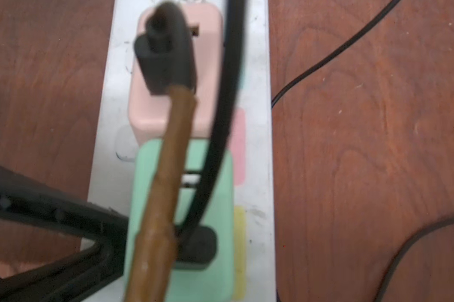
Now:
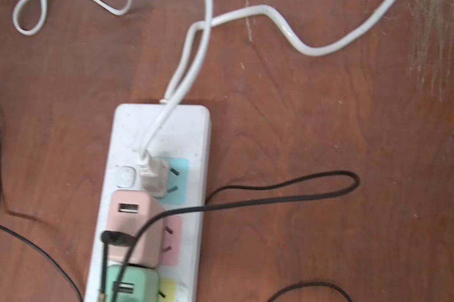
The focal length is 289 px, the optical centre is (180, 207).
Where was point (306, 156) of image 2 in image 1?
[411, 43]
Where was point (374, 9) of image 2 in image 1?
out of view
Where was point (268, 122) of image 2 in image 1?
[344, 7]
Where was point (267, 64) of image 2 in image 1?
out of view
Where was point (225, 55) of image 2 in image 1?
out of view
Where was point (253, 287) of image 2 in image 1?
[381, 240]
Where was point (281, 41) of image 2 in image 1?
out of view
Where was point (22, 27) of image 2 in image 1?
out of view
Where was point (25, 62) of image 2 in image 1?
out of view
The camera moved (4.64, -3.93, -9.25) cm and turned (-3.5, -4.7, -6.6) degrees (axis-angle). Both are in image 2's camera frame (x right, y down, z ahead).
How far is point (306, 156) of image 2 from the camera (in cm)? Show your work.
Match in image 1: (411, 43)
Lens distortion: small, but non-square pixels can throw off triangulation
Estimated depth ≈ 23.5 cm
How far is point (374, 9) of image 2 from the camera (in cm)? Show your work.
Match in image 1: out of view, so can't triangulate
Estimated depth ≈ 25.3 cm
